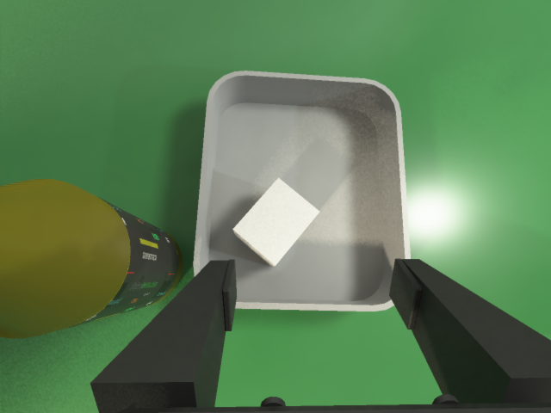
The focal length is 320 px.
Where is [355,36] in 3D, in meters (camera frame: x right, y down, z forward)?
(0.076, -0.160, 0.297)

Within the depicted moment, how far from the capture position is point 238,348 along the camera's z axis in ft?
0.759

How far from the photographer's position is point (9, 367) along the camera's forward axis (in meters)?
0.219

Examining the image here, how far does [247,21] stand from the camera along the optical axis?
0.293 meters

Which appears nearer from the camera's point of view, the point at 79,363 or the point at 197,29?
the point at 79,363

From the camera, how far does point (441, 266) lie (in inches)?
10.02

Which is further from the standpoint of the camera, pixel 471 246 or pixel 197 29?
pixel 197 29

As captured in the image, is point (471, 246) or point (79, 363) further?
point (471, 246)

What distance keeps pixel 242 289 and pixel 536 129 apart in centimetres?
29.9

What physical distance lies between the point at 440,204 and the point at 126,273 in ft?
0.798

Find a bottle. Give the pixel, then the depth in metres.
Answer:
(76, 259), 0.108 metres

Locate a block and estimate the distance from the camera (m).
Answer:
(275, 222), 0.215 m

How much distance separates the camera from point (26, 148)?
0.253 metres

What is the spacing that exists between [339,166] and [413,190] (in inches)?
2.61

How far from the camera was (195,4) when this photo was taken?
0.963 ft

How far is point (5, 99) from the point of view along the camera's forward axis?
0.261m

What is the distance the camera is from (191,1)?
0.294m

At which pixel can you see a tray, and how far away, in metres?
[324, 164], 0.264 metres

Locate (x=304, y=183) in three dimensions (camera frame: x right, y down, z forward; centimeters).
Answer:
(2.4, -1.9, 25.9)

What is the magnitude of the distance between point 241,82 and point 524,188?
257mm
